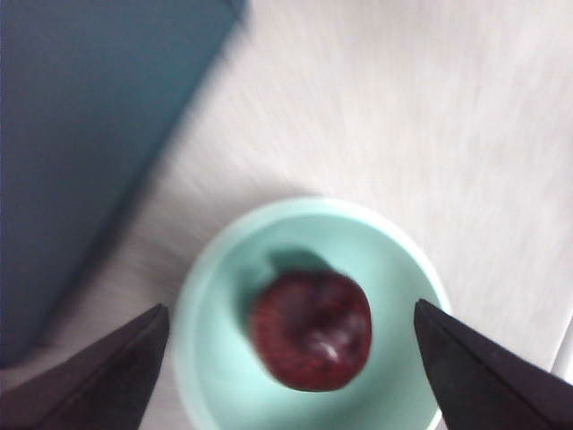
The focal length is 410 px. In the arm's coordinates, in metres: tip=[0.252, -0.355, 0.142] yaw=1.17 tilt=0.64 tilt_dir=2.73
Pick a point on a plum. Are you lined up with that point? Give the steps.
Plum: pixel (311, 331)
Going straight down, the gripper lands at: (294, 320)
Offset right in the picture ~ 0.006 m
Offset up in the picture ~ -0.005 m
Picture right, in the arm's axes = (cos(yaw), sin(yaw)) = (cos(1.17), sin(1.17)) = (0.390, 0.921)
Picture up, in the arm's axes = (-sin(yaw), cos(yaw)) = (-0.921, 0.390)
Move = offset right * picture right + offset up * picture up = 0.006 * (0.390, 0.921) + (-0.005) * (-0.921, 0.390) = (0.007, 0.004) m
Goal = tip + move = (0.252, -0.355) + (0.007, 0.004) = (0.259, -0.351) m
Distance to move = sqrt(0.007**2 + 0.004**2) = 0.008 m
Lined up (within 0.02 m)? 0.008 < 0.02, so yes
